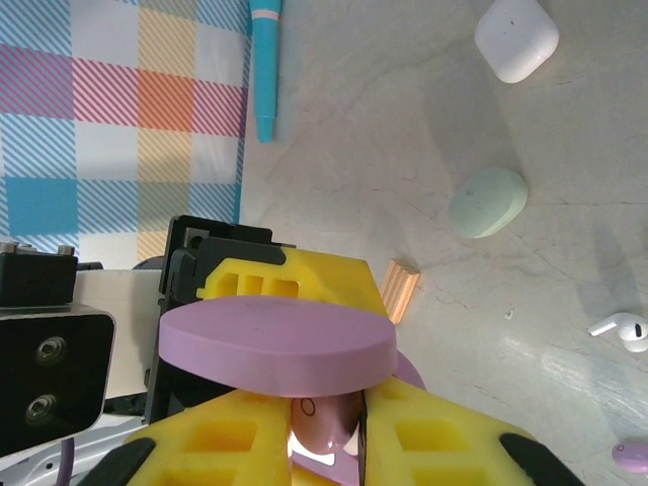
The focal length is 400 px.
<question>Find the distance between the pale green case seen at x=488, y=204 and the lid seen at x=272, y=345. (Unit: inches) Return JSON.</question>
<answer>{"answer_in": 10.0}</answer>
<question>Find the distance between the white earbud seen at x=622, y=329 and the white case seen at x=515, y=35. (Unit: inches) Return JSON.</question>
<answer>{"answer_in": 7.9}</answer>
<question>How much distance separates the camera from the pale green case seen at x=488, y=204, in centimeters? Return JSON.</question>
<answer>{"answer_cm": 28.5}</answer>
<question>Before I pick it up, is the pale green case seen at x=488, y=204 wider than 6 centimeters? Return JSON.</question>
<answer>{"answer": false}</answer>
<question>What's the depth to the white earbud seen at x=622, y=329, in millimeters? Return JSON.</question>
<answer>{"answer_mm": 232}</answer>
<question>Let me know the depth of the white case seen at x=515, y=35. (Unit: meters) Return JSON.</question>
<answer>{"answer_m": 0.267}</answer>
